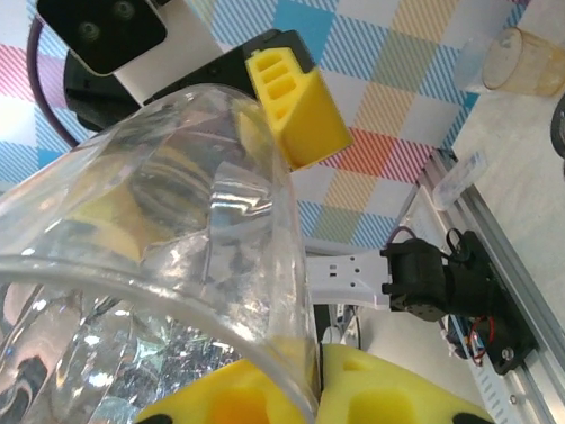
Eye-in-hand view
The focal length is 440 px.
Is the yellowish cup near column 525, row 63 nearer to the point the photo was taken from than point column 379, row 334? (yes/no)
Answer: Yes
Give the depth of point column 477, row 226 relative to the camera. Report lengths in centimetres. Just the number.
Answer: 61.2
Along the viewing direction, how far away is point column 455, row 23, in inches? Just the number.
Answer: 25.9
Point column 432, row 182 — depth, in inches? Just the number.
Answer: 30.4
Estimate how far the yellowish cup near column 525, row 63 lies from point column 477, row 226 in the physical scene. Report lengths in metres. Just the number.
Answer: 0.234
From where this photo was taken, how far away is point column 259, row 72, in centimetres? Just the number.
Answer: 17.9
